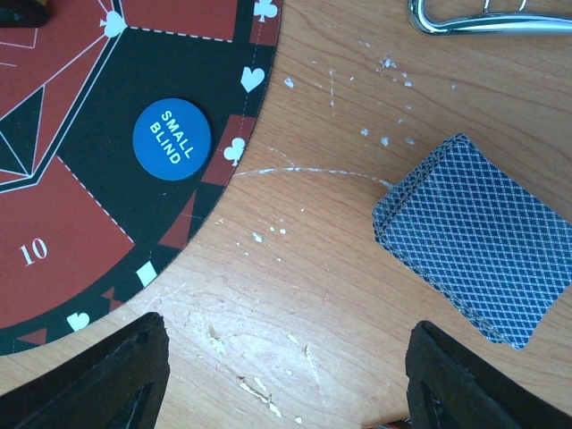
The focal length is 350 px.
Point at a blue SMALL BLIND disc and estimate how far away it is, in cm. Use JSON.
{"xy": [172, 139], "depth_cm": 20.6}
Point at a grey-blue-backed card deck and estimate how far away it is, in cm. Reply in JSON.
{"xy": [478, 236], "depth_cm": 16.8}
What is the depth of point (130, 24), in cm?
20.9
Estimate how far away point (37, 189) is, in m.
0.223
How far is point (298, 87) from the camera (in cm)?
20.1
